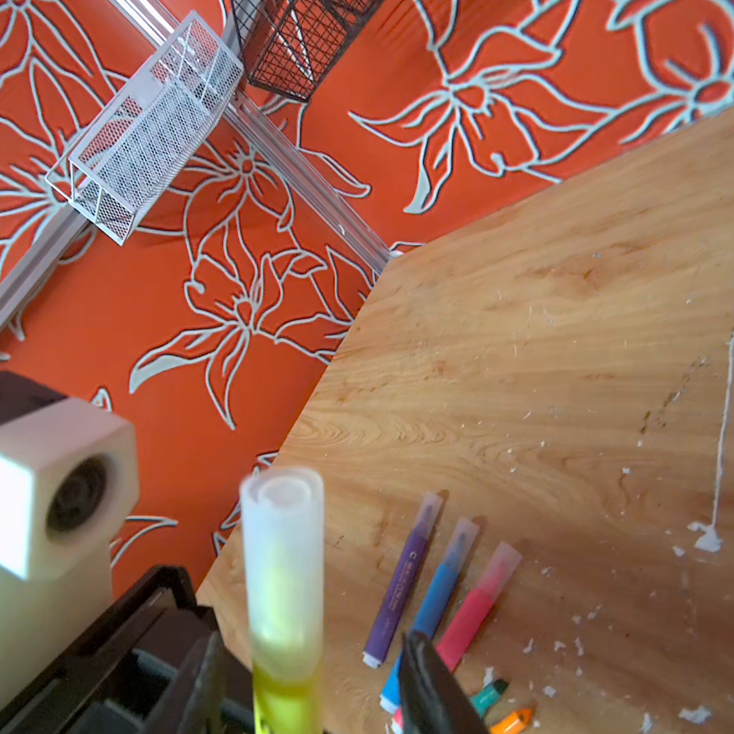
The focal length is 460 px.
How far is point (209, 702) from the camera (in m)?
0.09
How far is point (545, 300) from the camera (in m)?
0.43
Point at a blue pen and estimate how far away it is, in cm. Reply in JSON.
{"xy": [439, 594], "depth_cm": 32.3}
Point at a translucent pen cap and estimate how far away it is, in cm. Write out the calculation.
Position in the image: (294, 532)
Opposite edges: (282, 467), (282, 678)
Size in pixels = 678 - 467 = 211 px
True size ~ 3.9 cm
Depth = focal length * true size / size in pixels = 460 * 3.9 / 211 = 8.5 cm
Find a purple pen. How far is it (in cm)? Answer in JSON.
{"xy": [416, 546], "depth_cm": 36.8}
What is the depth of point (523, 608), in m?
0.28
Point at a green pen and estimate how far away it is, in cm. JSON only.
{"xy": [488, 696], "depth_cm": 26.1}
